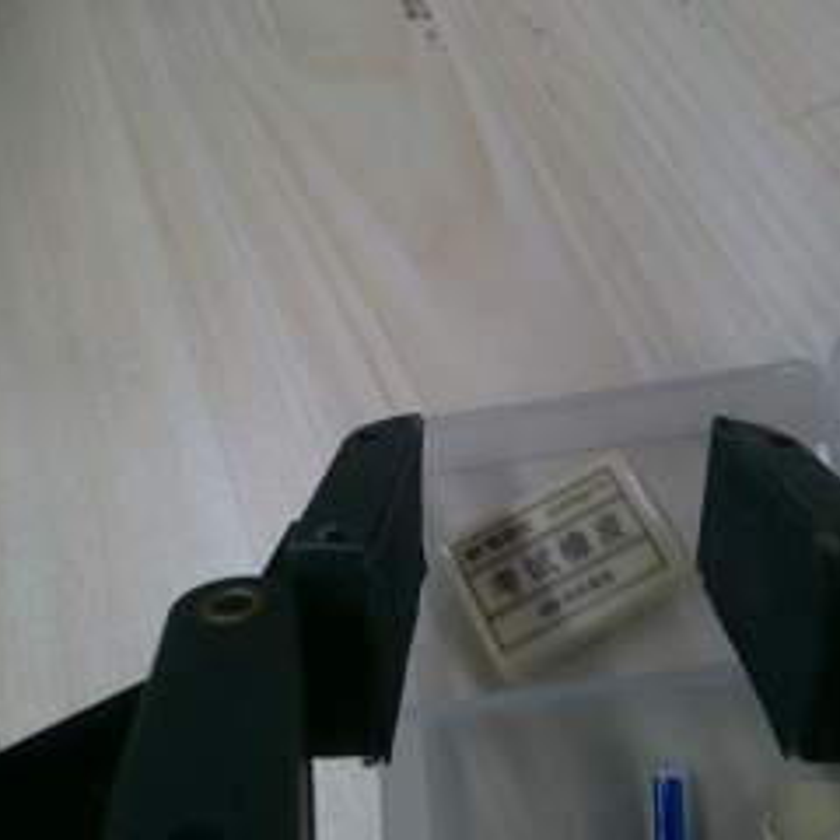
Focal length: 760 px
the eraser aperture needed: 2.0 cm.
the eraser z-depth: 11.4 cm.
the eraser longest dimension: 3.1 cm.
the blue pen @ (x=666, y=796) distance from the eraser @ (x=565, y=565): 3.4 cm.
